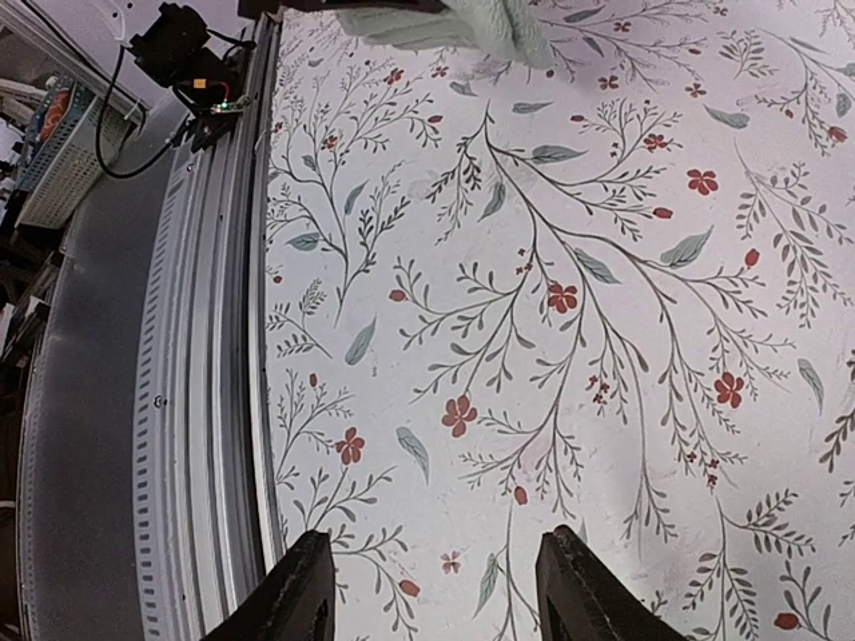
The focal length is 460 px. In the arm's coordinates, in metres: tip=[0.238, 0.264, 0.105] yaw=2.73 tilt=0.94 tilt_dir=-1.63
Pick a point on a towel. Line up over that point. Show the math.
Towel: at (500, 27)
Going straight down, the gripper lands at: (536, 525)
Offset right in the image ≈ 0.031 m (as if seen from straight overhead; perspective puts the point's pixel left of the landing spot)
Offset up in the image ≈ 0.210 m
Image right, in the arm's axes = (cos(yaw), sin(yaw)) = (cos(2.73), sin(2.73)) = (-0.916, 0.400)
Image up, in the arm's axes = (-sin(yaw), cos(yaw)) = (-0.400, -0.916)
Move = offset right * image right + offset up * image up = 0.031 * (-0.916, 0.400) + 0.210 * (-0.400, -0.916) = (-0.112, -0.180) m
Target = tip + move = (0.238, 0.264) + (-0.112, -0.180) = (0.126, 0.084) m
Distance to move = sqrt((-0.112)^2 + (-0.180)^2) = 0.212 m
Lined up before moving (within 0.02 m)? 0.212 >= 0.02, so no
